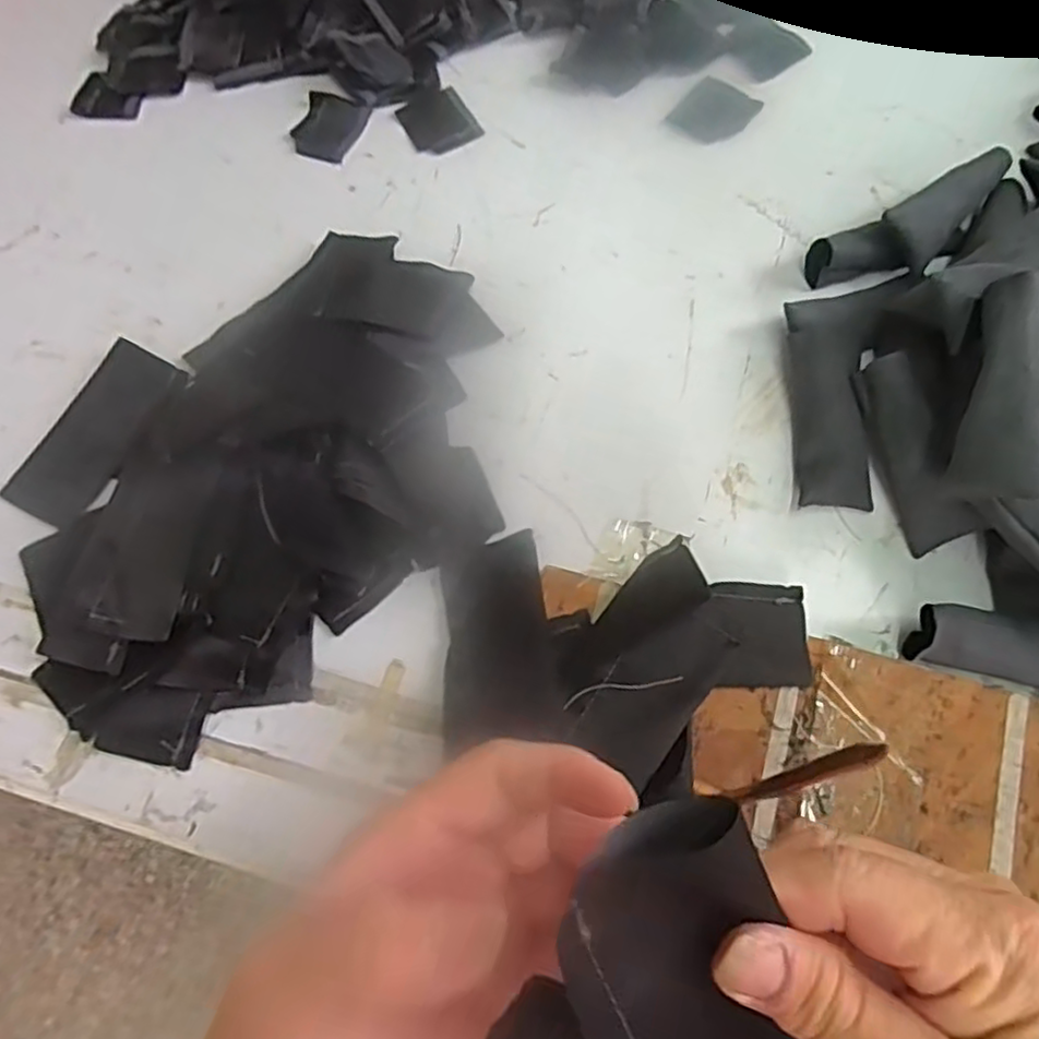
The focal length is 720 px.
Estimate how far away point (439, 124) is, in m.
0.518
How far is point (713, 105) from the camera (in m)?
0.511
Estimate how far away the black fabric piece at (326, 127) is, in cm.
51.9
